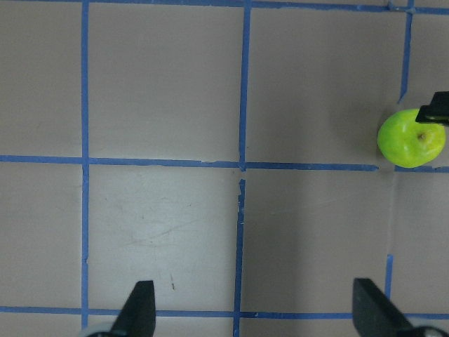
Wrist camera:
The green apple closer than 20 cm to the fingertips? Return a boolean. false
